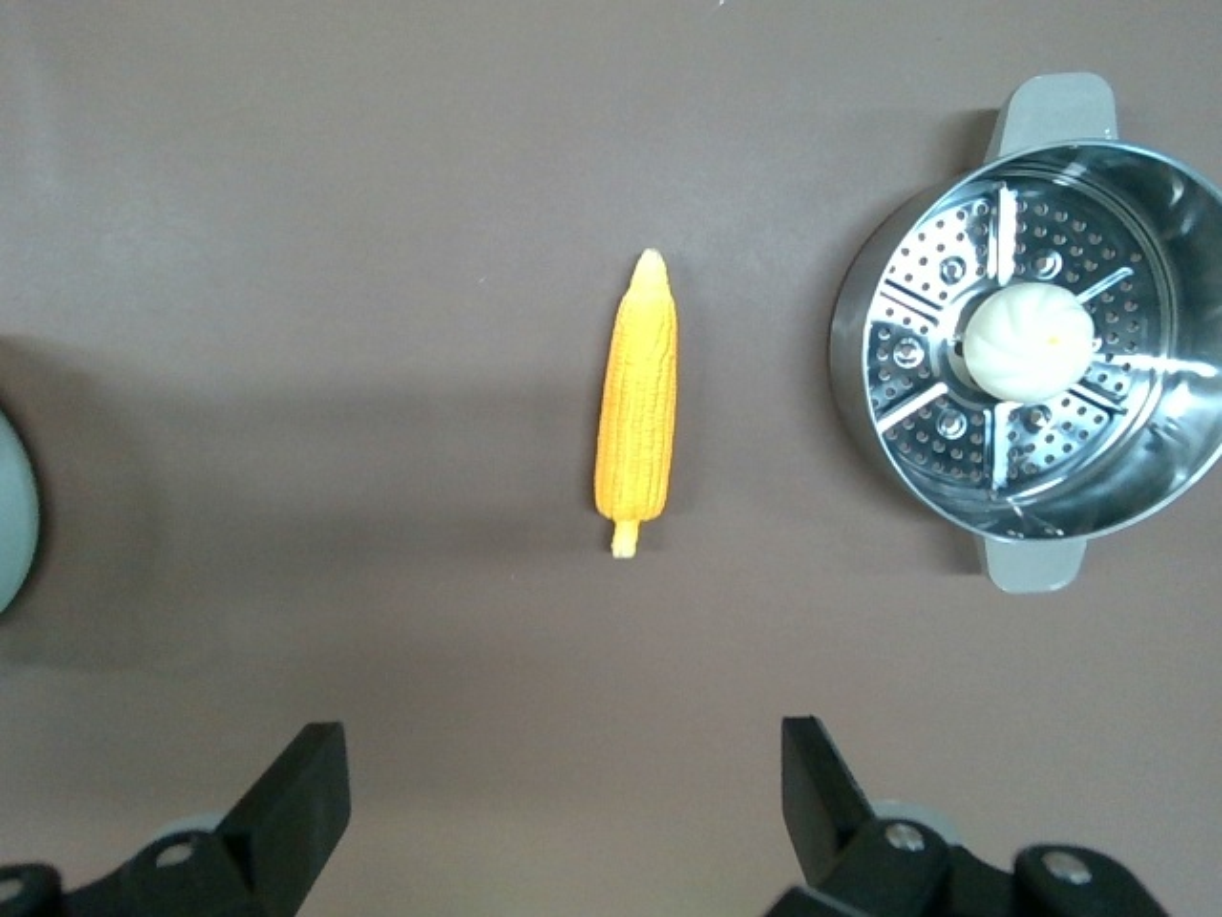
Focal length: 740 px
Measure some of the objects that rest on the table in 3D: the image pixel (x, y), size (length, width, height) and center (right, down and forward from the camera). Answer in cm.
yellow corn cob: [638, 404], [20.0, 4.9, 4.1], [1.8, -3.4, 50.0] cm

